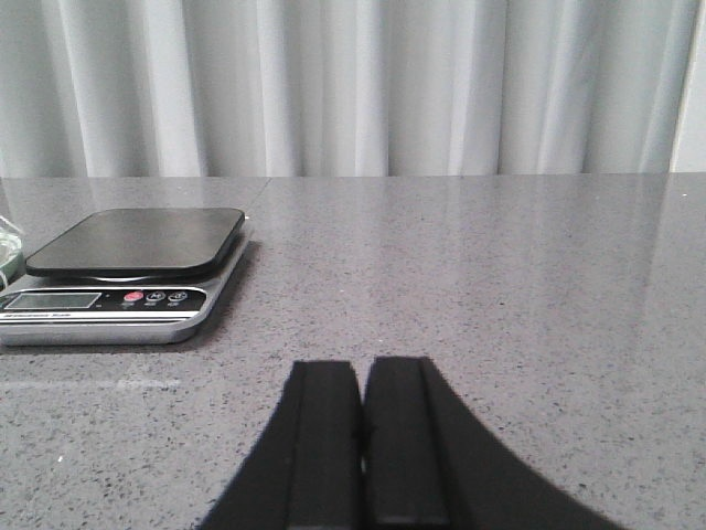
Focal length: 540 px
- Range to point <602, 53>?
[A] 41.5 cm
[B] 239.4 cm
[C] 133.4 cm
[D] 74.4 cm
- D
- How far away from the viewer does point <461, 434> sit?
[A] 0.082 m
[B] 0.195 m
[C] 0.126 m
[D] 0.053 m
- A
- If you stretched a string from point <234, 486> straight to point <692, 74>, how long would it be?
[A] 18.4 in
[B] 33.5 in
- B
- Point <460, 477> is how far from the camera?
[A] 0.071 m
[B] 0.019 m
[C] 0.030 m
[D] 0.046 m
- A
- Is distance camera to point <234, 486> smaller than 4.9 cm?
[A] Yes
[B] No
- B
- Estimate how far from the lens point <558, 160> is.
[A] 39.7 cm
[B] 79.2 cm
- B
